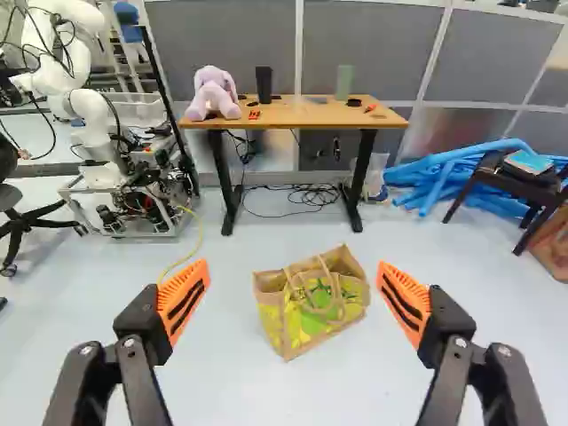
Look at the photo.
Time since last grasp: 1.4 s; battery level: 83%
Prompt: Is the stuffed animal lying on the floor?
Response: No

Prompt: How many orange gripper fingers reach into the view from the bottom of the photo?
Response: Two

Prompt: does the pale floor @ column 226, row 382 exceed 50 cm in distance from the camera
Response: Yes

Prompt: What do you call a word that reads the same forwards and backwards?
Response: A palindrome

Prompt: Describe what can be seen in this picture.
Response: Two orange gripper fingers reach toward a tan and green bag on a pale floor, with a wooden-topped desk holding a plush toy behind it, a white robot arm on the left, and blue tubes and a dark chair on the right.

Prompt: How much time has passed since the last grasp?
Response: 1.4 s

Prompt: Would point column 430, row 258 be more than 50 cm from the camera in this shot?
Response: Yes

